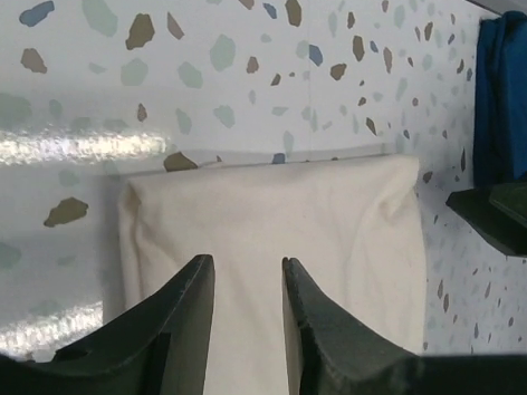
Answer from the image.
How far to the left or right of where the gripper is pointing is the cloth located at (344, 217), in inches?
2.4 inches right
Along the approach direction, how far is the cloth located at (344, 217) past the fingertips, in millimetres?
about 107 millimetres
